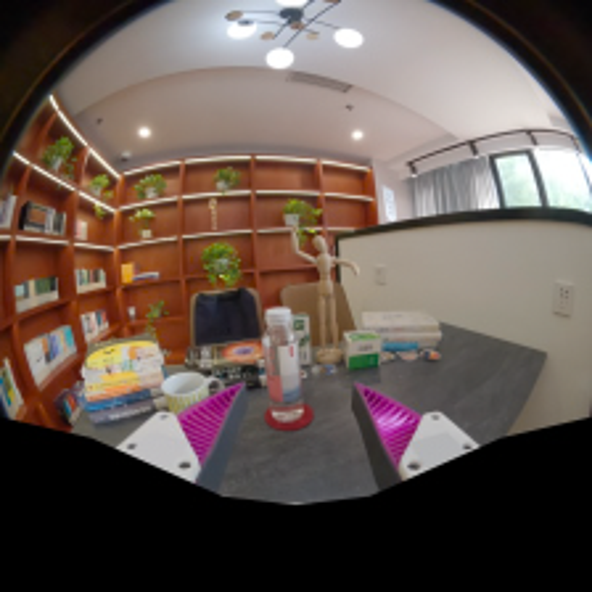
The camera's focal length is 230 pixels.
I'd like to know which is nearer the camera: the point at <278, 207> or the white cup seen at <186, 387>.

It looks like the white cup seen at <186, 387> is nearer.

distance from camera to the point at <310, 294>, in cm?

About 123.7 cm from the camera.

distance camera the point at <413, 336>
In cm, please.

The depth is 56.7 cm.

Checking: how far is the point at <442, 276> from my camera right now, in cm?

Close to 75.0 cm.

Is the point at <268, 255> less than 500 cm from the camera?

Yep.

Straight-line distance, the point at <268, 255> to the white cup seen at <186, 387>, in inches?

roughly 88.8 in

